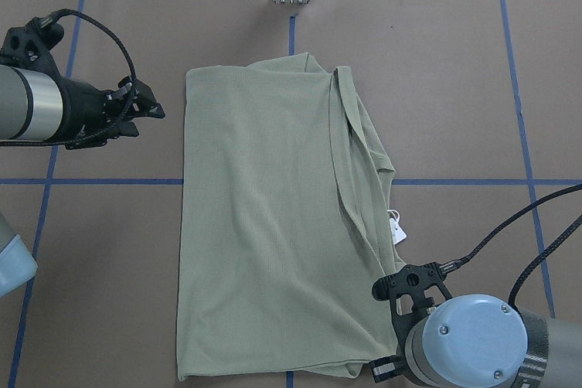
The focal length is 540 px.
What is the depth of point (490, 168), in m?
0.91
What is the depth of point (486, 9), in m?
1.03
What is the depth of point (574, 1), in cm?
103.9
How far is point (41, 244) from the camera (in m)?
0.85
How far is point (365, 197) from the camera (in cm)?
88.4
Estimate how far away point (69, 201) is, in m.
0.88
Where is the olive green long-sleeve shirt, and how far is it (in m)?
(285, 175), 0.889 m
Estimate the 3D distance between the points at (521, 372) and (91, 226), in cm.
68.0
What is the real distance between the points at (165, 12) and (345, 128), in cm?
42.2
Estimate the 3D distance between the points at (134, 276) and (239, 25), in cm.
51.6
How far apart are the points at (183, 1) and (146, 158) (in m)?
0.34
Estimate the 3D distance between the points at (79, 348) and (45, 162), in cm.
32.4
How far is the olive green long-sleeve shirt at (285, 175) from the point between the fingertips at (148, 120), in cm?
23.4
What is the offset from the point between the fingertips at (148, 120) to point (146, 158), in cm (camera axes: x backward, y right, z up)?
-13.5, -4.2, -3.1
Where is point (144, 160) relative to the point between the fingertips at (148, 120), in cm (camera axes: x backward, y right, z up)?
-13.4, -4.5, -3.5
